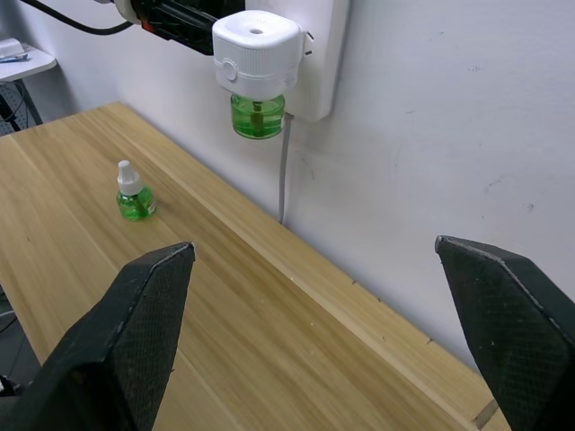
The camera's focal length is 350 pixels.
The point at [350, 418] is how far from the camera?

About 32.5 cm.

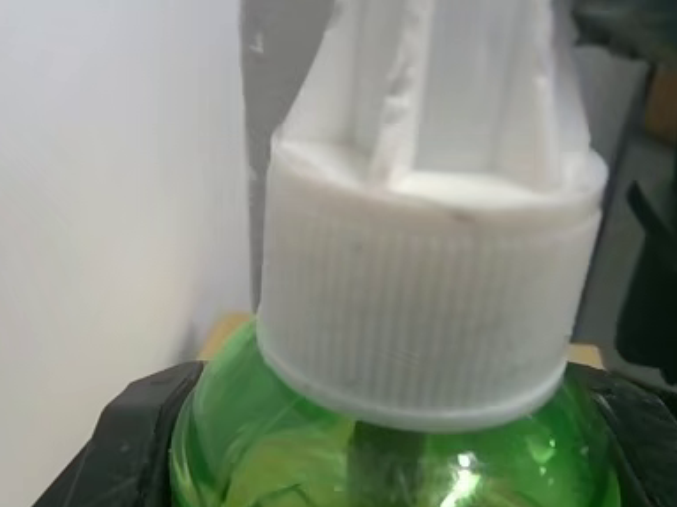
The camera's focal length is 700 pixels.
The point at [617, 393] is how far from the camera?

About 7.6 cm.

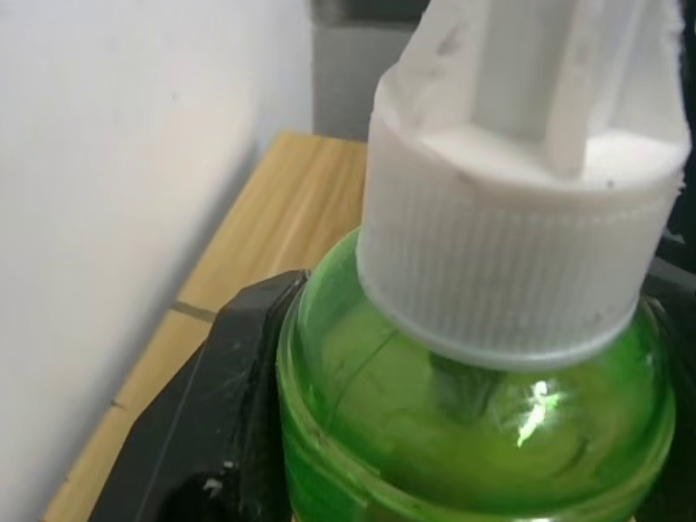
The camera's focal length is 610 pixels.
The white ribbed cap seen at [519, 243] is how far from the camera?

About 5.2 cm.

